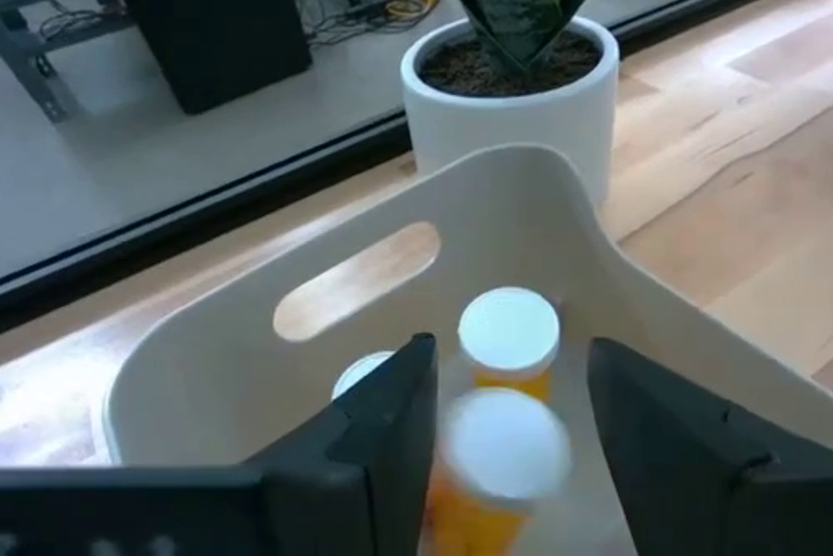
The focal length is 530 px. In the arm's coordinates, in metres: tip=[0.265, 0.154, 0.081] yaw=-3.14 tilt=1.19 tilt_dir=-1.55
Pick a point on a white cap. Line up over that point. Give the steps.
White cap: pixel (500, 458)
Going straight down, the gripper lands at: (515, 405)
Gap right in the image ≈ -0.003 m
Gap up in the image ≈ -0.013 m
Image right, in the arm's axes = (cos(yaw), sin(yaw)) = (cos(-3.14), sin(-3.14)) = (-1.000, -0.002)
Image up, in the arm's axes = (-sin(yaw), cos(yaw)) = (0.002, -1.000)
Move = gap right × image right + gap up × image up = -0.003 × (-1.000, -0.002) + (-0.013) × (0.002, -1.000) = (0.003, 0.013) m
New position = tip + move = (0.265, 0.154) + (0.003, 0.013) = (0.268, 0.167) m
Distance to move = √(0.003² + 0.013²) = 0.013 m
Lined up to begin with (within 0.02 m)? 0.013 < 0.02, so yes
